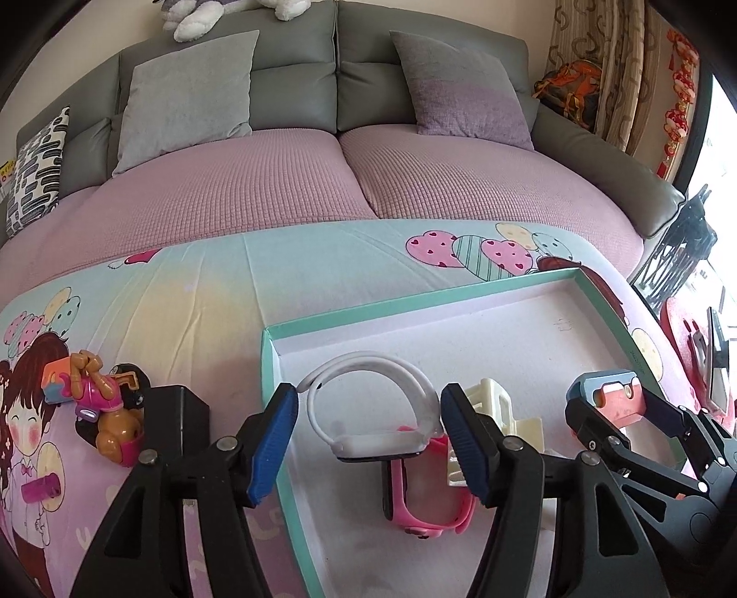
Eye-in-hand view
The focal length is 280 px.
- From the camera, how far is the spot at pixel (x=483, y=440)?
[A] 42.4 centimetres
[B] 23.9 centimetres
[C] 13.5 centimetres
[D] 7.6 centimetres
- D
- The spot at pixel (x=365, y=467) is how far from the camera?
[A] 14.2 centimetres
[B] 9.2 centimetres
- A
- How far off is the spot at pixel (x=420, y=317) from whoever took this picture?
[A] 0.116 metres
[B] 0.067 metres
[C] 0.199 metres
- C
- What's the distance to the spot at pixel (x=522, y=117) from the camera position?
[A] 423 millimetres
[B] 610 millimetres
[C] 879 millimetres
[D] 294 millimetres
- B
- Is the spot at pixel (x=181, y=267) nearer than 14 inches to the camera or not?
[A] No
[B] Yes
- B
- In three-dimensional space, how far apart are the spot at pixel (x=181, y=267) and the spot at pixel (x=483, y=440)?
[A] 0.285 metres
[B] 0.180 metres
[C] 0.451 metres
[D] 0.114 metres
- A
